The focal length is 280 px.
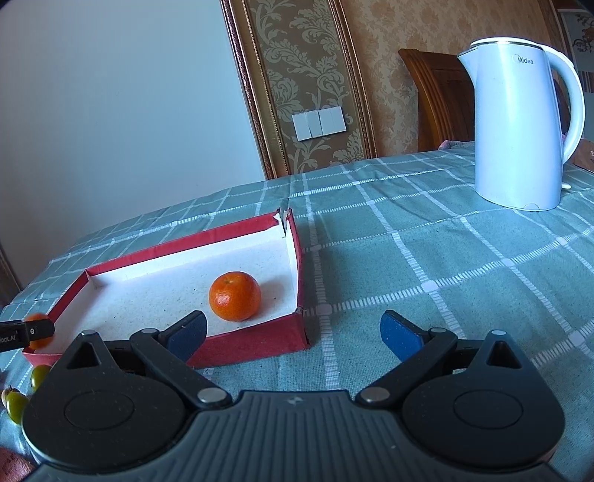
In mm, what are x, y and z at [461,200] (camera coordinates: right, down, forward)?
(237, -67, 339)

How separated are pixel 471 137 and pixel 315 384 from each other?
3.904ft

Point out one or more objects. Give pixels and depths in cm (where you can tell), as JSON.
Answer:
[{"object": "dark wooden headboard", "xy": [438, 100], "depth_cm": 84.6}, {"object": "checked teal tablecloth", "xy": [427, 260], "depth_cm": 24.4}, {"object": "white electric kettle", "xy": [519, 122]}, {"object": "plain pale wall", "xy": [111, 111], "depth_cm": 71.3}]

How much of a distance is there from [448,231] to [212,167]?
781mm

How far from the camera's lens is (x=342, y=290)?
0.778ft

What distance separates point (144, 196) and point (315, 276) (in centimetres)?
82.6

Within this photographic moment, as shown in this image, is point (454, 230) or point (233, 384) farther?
point (454, 230)

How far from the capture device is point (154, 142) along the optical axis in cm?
79.5

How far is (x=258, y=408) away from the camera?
52mm

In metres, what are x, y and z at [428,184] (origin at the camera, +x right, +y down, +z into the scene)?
(0.224, -0.106, 0.417)

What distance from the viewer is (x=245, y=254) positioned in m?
0.331

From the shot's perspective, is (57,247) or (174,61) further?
(57,247)

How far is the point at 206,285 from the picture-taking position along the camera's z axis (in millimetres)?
291

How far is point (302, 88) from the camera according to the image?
79.3 centimetres

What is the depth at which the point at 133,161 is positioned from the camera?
31.58 inches

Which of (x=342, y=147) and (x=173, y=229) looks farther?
(x=342, y=147)

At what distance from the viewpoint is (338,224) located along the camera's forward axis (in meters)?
0.360

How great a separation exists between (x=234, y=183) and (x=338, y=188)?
0.512 meters
